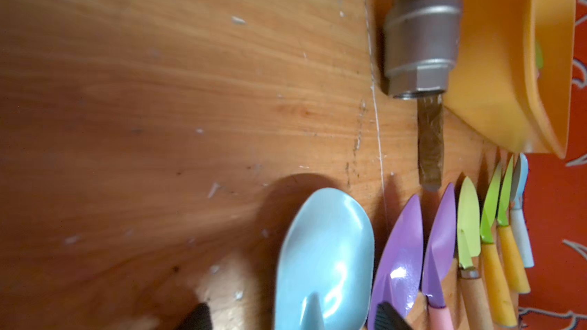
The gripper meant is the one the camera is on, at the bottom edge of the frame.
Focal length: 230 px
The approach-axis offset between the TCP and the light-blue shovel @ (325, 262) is 4 cm.
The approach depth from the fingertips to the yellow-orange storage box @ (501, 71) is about 12 cm.
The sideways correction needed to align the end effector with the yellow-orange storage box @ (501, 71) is 15 cm to the right.
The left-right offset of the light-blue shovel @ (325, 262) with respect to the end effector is 2 cm to the right.
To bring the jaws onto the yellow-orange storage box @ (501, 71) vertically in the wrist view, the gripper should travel 8 cm up.
